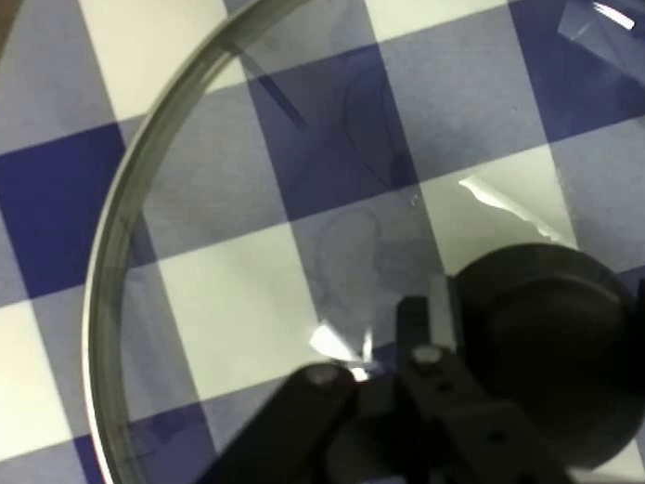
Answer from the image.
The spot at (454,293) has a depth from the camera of six inches.
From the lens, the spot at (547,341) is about six inches away.
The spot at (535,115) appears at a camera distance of eight inches.
